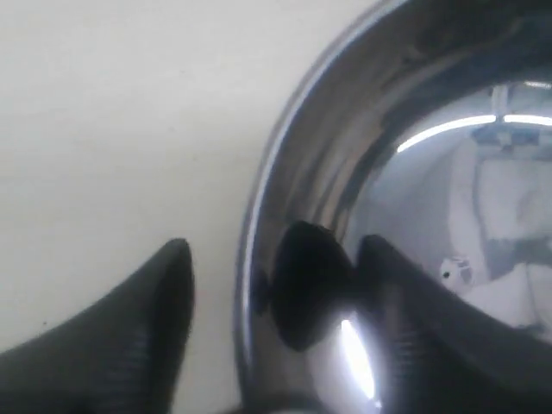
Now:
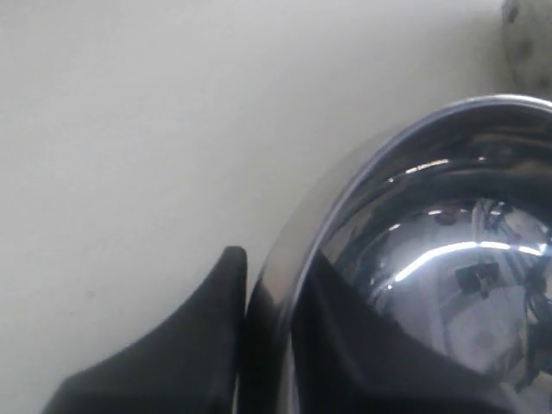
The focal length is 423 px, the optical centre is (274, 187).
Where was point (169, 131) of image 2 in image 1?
out of view
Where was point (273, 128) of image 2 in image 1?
out of view
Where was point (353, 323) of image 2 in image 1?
on the gripper
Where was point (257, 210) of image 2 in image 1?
out of view
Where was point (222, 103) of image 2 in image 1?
out of view
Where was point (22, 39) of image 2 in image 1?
out of view
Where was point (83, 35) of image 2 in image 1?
out of view
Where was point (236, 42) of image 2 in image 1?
out of view
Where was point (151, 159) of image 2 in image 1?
out of view
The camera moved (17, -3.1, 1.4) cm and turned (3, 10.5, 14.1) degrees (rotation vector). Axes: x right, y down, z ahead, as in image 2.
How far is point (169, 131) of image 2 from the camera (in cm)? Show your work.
Same point in image 1: out of view, so can't triangulate
Depth by eye ≈ 18.1 cm
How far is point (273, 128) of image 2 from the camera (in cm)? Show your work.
Same point in image 1: out of view, so can't triangulate
Depth by eye ≈ 19.0 cm
